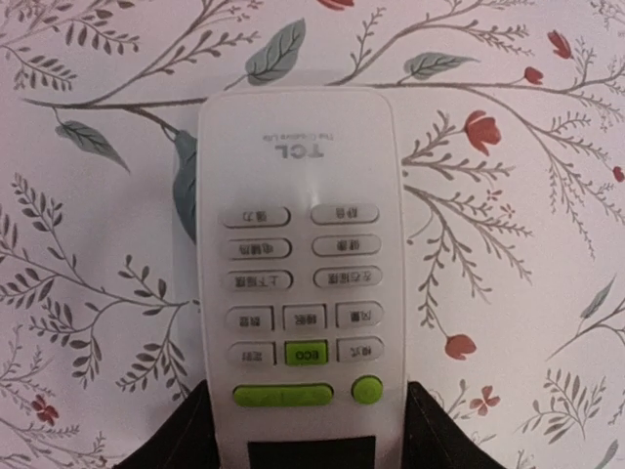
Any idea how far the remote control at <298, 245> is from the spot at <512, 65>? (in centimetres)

~11.1 cm

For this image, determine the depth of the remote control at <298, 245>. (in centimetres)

Estimated at 8.1 cm.

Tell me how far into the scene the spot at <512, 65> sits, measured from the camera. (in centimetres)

Depth: 10.5 cm.

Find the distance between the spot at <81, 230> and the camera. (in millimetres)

98 mm, roughly.

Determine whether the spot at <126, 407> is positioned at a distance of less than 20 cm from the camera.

Yes

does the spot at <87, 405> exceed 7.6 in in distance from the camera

No

